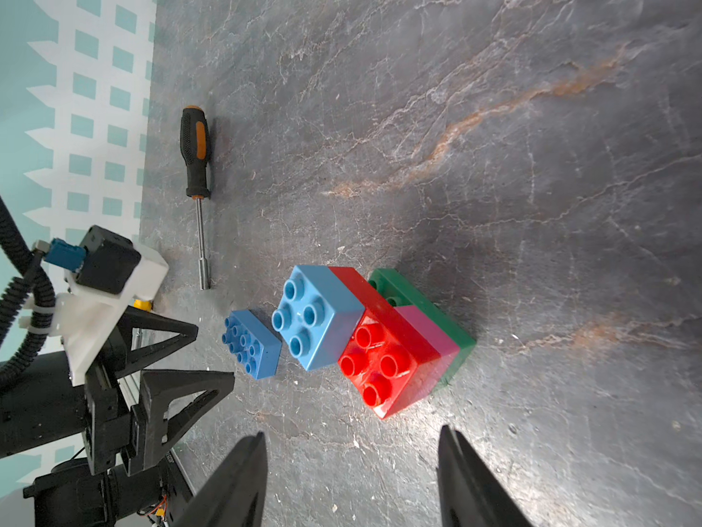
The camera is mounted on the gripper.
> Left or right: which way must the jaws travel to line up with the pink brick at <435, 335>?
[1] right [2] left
1
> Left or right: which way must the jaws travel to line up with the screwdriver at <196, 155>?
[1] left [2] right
1
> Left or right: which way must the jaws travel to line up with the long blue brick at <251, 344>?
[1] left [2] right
1
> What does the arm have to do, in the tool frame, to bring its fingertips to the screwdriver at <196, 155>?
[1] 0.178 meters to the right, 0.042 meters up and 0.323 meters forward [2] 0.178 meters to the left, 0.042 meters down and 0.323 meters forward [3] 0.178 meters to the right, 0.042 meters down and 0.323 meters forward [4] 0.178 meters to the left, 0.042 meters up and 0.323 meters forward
4
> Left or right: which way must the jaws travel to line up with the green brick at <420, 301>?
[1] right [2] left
1
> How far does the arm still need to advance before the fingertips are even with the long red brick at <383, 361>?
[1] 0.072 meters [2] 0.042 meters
2
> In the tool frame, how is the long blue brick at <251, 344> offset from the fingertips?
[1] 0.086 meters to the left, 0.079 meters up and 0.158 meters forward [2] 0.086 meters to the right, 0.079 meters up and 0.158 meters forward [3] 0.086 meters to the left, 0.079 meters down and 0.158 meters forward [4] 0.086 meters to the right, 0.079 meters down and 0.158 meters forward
3
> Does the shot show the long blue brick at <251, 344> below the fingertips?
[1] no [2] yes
1
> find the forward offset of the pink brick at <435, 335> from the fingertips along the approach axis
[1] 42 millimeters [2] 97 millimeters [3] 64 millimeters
3
